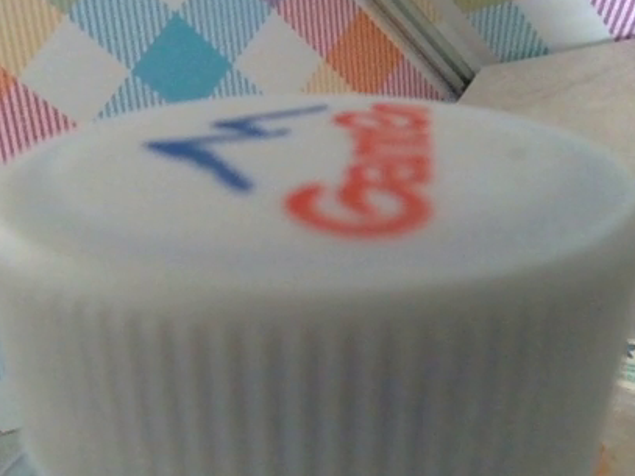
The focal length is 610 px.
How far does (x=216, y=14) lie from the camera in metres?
0.750

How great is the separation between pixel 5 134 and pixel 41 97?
0.056 metres

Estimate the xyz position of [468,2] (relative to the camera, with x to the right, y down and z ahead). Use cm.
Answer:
(18.0, -27.9, 76.2)

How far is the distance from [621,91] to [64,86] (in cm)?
57.3

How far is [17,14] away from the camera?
2.152 ft

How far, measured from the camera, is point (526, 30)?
2.420 feet

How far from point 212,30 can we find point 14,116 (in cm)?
24.9

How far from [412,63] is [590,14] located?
266 mm

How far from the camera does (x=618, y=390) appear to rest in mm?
335

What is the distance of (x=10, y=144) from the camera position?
664 mm

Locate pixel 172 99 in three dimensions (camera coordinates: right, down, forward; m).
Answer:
(-0.172, -0.164, 0.738)

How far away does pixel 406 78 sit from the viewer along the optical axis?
876 millimetres

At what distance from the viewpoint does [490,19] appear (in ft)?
2.499

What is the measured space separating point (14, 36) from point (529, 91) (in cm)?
56.6

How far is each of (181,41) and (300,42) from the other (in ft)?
0.501

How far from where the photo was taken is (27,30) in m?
0.661

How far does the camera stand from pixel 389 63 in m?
0.861

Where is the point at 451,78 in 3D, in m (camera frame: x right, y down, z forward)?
(0.187, -0.221, 0.887)
